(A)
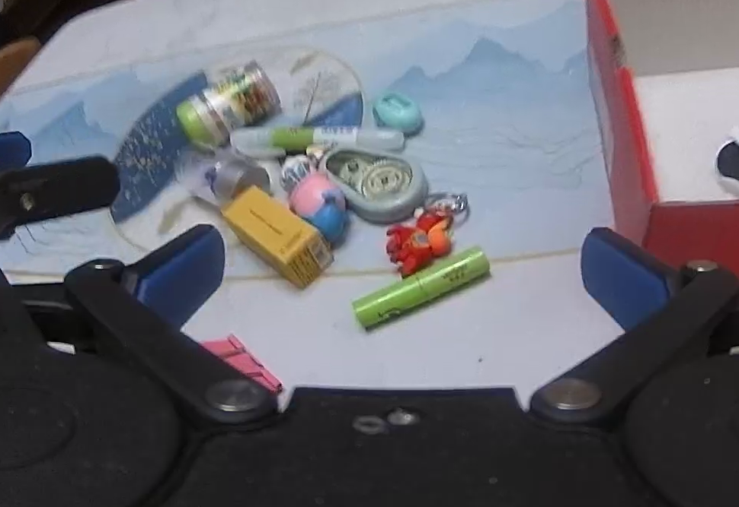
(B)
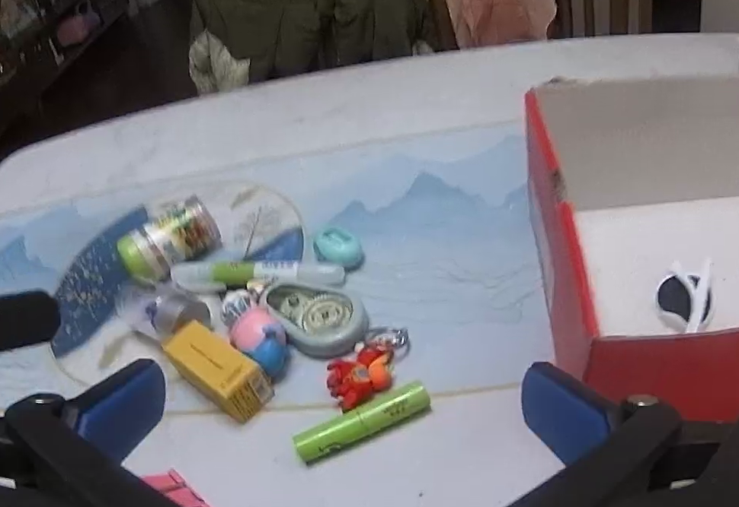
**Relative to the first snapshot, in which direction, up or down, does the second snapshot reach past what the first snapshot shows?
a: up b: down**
a: up

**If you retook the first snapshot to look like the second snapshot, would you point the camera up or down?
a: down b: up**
b: up

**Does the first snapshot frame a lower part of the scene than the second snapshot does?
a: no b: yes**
b: yes

